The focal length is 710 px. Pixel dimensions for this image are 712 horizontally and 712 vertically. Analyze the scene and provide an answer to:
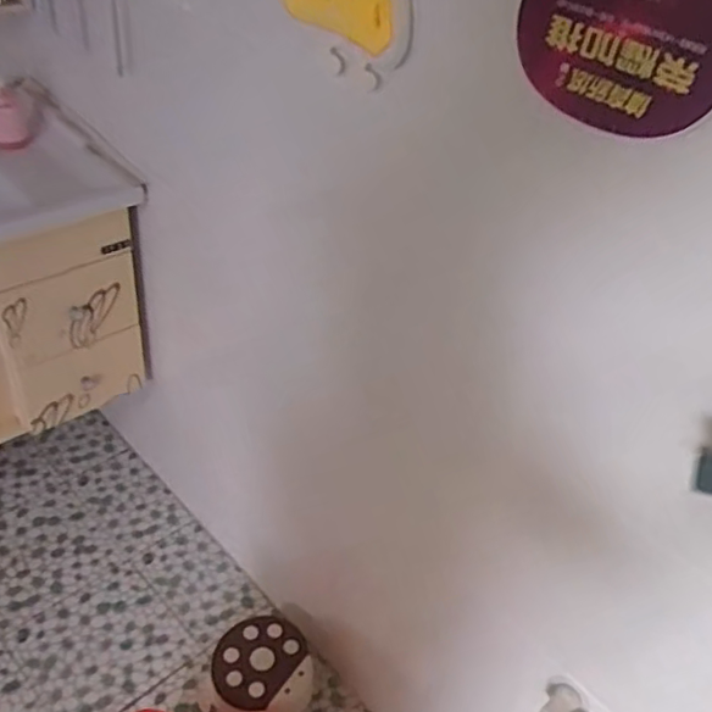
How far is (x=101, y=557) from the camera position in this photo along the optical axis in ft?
5.587

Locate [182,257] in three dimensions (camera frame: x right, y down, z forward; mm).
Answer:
(-377, -212, 1564)

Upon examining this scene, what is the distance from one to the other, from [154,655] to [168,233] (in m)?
0.909

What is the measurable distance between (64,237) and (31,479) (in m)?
0.883

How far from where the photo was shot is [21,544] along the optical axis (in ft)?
5.578

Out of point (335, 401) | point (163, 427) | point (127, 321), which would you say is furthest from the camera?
point (163, 427)

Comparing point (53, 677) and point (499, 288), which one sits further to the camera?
point (53, 677)

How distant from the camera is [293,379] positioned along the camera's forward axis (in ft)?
5.500

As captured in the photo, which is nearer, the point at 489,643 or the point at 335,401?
the point at 489,643

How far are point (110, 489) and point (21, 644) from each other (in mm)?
437

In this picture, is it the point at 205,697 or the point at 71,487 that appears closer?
the point at 205,697

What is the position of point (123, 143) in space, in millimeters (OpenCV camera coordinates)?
(-441, -402, 1378)

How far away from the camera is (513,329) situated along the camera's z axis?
135.9cm

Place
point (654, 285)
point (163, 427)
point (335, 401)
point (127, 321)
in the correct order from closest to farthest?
1. point (654, 285)
2. point (127, 321)
3. point (335, 401)
4. point (163, 427)

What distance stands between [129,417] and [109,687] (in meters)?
0.676

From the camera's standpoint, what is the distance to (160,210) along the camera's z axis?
1480mm

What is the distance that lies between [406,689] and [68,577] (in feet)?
2.691

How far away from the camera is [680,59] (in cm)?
57.2

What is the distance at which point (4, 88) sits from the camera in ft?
4.406

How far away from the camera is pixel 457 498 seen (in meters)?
1.536

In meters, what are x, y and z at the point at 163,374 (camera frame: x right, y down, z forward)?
(-0.475, 0.048, 1.767)

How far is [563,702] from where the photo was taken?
3.130 feet

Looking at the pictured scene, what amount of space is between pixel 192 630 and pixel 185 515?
32.4 cm
